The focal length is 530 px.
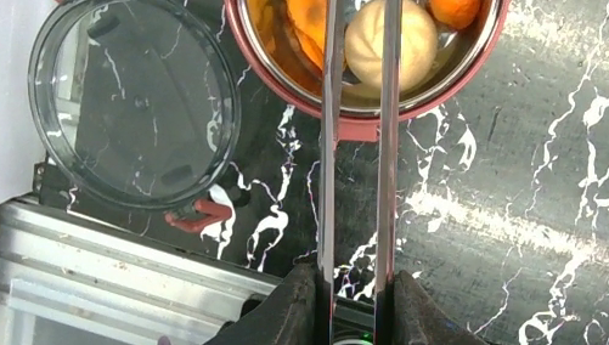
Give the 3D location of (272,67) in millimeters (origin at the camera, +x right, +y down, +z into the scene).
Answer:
(-16, -55, 286)

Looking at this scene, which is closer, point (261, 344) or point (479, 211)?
point (261, 344)

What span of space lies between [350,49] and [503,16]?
10.7 cm

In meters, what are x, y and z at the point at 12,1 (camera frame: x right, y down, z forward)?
(-0.195, -0.114, 0.385)

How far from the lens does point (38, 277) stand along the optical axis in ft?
1.474

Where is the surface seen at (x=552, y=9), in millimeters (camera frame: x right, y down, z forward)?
(162, -107, 335)

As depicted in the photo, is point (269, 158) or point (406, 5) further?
point (269, 158)

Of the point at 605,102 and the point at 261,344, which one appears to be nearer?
the point at 261,344

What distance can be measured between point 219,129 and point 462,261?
20.1cm

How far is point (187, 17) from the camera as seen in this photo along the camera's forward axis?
1.136 ft

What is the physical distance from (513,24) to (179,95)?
233 millimetres

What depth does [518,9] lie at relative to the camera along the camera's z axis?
0.339 meters

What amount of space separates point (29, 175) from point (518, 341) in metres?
0.414

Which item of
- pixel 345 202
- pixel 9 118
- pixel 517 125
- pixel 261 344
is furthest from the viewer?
pixel 9 118

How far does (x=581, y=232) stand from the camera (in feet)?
1.170

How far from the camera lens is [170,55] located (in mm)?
376

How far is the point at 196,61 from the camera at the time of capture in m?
0.373

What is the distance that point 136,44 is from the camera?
14.75 inches

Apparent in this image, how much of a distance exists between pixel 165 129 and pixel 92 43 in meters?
0.072

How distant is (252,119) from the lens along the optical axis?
0.389 meters

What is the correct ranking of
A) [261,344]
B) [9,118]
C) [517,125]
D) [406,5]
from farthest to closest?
[9,118] → [517,125] → [406,5] → [261,344]

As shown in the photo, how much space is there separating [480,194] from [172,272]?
24.7 cm

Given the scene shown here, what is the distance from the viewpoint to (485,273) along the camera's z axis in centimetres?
37.6
